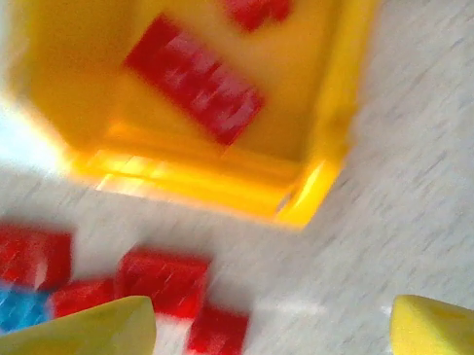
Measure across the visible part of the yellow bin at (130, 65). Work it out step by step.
Physical size: about 12.0 cm
Edge pixels: (4, 56), (356, 82)
Size in pixels = sqrt((356 - 4)^2 + (82 - 56)^2) = 353 px
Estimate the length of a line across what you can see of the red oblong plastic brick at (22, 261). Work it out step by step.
Physical size: about 3.5 cm
Edge pixels: (18, 286), (29, 224)
Size in pixels = sqrt((29 - 18)^2 + (286 - 224)^2) = 63 px
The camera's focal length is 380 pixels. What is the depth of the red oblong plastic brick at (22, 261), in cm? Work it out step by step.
Depth = focal length * physical size / size in pixels = 380 * 3.5 / 63 = 21.1 cm
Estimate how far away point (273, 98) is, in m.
0.20
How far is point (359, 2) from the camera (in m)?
0.12
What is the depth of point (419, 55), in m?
0.19
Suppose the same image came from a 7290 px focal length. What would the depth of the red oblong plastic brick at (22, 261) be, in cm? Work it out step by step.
Depth = focal length * physical size / size in pixels = 7290 * 3.5 / 63 = 405.0 cm
